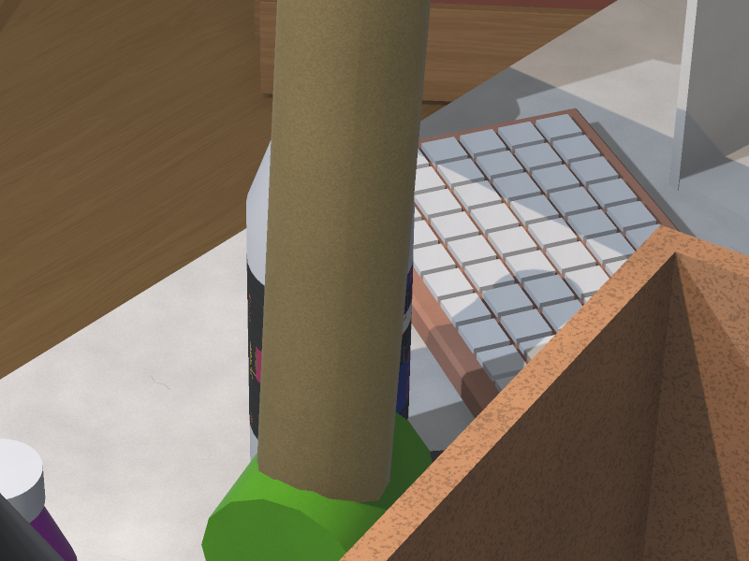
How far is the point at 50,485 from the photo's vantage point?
1.002m

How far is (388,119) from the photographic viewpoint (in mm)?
725

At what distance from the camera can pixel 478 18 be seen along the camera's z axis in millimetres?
2377

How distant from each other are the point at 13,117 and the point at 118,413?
1.419 meters

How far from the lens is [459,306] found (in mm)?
1072

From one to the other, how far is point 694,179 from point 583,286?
0.115m

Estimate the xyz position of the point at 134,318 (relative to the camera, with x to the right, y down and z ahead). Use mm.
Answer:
(-101, 16, 1090)

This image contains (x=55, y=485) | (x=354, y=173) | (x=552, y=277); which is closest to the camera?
(x=354, y=173)

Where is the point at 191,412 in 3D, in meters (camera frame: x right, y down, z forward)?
(-0.074, 0.053, 1.039)

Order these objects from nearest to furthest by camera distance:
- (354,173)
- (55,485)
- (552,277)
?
(354,173), (55,485), (552,277)

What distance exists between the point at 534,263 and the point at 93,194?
49.81 inches

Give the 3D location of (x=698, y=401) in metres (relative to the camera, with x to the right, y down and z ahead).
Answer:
(0.098, 0.037, 0.779)

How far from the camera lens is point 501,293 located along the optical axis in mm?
1080

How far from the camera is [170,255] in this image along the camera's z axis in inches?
88.41

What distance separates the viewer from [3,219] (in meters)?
2.286

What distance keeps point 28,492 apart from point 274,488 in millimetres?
77

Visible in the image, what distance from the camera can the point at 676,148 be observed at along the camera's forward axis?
116.4 cm

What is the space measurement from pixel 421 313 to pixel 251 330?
15.0 cm

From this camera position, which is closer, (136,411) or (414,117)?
(414,117)

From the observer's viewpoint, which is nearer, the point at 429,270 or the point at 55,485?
the point at 55,485

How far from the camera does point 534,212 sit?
1.128 m

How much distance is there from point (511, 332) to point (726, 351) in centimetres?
29.9
